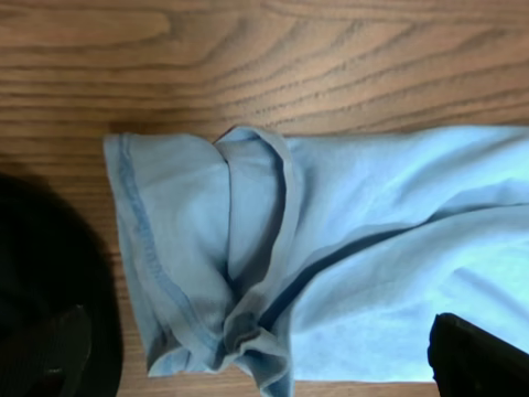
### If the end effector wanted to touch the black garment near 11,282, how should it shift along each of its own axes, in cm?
It's 13.1 centimetres to the left, 5.0 centimetres down and 7.8 centimetres forward in the gripper's frame.

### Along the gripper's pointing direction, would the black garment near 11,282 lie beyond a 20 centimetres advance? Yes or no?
no

